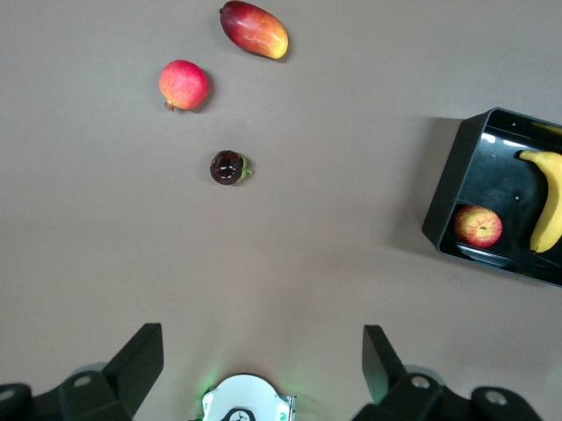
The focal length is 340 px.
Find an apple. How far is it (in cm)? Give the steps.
Pixel: (479, 227)
Edge pixels: (473, 244), (482, 207)
Apparent size = √((482 − 473)² + (244 − 207)²) = 38 px
Real size ≈ 6.7 cm
Depth = focal length × real size ÷ apparent size = 340 × 6.7 ÷ 38 = 59.9 cm
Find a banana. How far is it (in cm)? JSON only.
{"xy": [547, 232], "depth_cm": 60.5}
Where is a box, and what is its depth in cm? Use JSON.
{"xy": [485, 174], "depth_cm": 62.5}
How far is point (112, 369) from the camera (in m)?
0.116
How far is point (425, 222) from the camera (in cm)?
64.3
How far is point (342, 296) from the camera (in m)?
0.688
